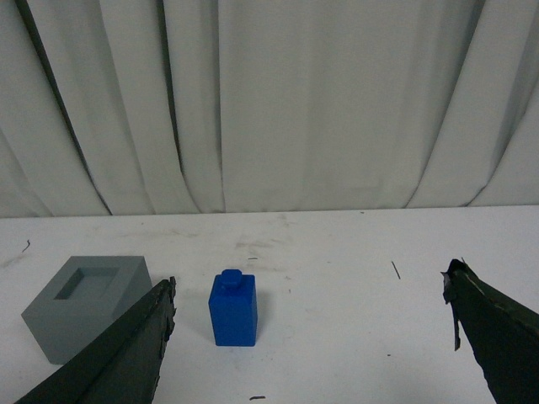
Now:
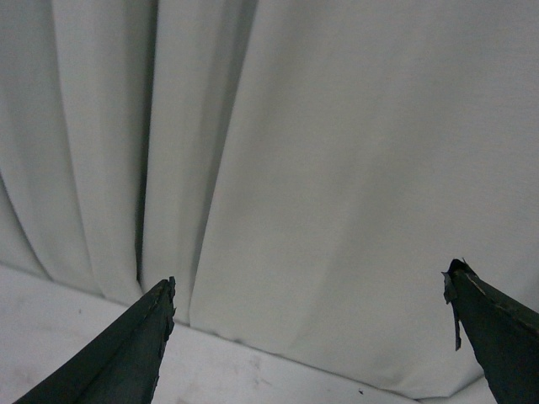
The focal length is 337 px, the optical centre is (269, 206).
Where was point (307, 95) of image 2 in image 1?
out of view
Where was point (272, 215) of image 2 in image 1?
[261, 74]
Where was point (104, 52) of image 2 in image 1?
out of view
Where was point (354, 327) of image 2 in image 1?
[339, 151]
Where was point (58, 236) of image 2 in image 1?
[114, 160]
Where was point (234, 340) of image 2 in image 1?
[261, 210]
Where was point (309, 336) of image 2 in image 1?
[312, 174]
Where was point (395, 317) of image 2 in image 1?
[362, 128]
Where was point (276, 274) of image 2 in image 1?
[276, 125]
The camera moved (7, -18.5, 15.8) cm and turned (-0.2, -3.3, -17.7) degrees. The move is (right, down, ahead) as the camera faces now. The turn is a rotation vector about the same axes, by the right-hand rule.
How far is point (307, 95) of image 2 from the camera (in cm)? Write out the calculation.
In image 1: out of view, so can't triangulate
Depth by eye ≈ 24.7 cm
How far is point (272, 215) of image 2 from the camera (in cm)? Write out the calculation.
In image 1: (261, 74)
Lens distortion: small
Without the rotation = (261, 74) rotated by (0.2, 3.3, 17.7) degrees = (321, 79)
Disparity in y = 79 − 215 = -136 px
Pixels from centre = 79 − 206 = -127 px
Depth = (focal length × move down − pixels from centre × move ahead) ÷ disparity = (337 × (-18.5) − (-127) × 15.8) ÷ (-136) = (-6234.5 − (-2006.6)) ÷ (-136) = -4227.9 ÷ (-136) = 31.1 cm
